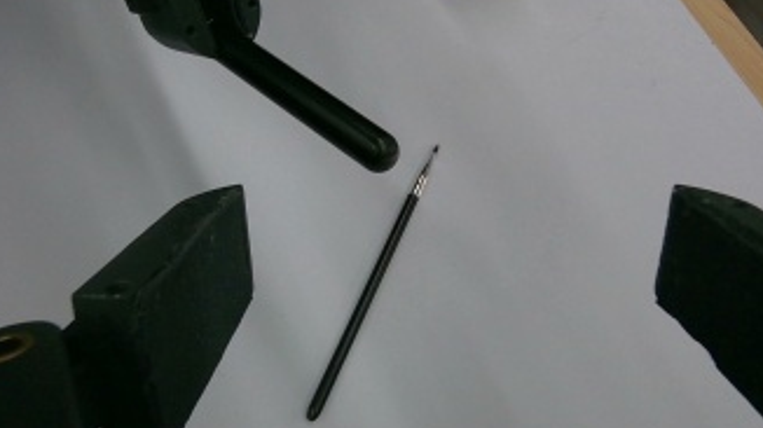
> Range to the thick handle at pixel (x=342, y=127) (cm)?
14.2
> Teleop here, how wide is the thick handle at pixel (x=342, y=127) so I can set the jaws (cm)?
1.1
